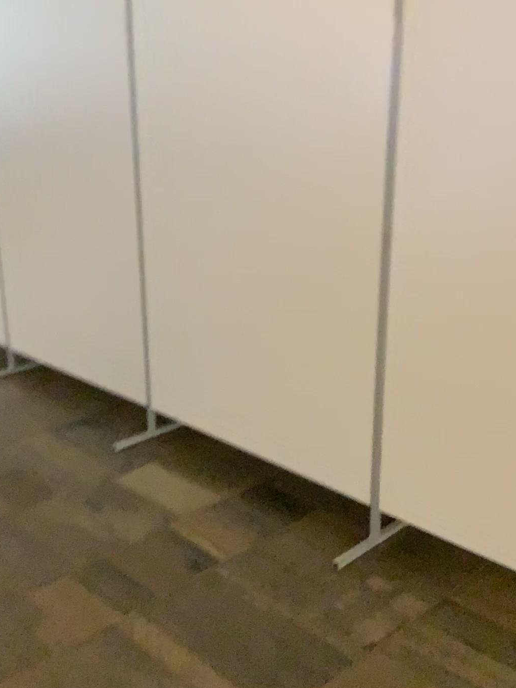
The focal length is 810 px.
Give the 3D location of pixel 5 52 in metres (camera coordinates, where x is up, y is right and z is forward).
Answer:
(1.35, -1.17, 3.70)

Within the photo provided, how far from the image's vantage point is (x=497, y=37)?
6.74 feet

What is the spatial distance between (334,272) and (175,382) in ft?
3.38

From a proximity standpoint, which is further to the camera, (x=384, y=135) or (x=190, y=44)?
(x=190, y=44)

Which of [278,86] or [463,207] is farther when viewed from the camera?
[278,86]

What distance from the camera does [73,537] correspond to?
2.80 meters

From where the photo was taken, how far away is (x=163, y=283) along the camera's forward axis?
10.7ft

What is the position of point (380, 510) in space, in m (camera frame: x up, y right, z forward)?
(-0.55, 0.40, 2.70)

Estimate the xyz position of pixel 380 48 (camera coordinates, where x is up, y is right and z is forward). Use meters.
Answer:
(0.83, 0.34, 2.30)

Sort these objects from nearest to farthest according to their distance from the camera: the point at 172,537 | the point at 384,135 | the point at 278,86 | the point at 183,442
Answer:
the point at 384,135, the point at 278,86, the point at 172,537, the point at 183,442

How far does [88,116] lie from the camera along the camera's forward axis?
3.35 m

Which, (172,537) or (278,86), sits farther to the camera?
(172,537)

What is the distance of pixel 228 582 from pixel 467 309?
1120mm

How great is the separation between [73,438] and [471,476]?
1.85 meters

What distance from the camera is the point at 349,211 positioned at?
2510mm

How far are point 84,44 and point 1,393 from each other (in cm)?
179

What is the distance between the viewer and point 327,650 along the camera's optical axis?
7.42ft

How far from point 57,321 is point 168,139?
1254 mm

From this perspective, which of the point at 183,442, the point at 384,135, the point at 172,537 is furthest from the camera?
the point at 183,442

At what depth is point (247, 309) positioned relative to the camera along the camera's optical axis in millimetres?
2935

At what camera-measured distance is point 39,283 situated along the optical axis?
156 inches

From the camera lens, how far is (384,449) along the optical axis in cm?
262

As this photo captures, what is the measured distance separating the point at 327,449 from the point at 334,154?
1.00m
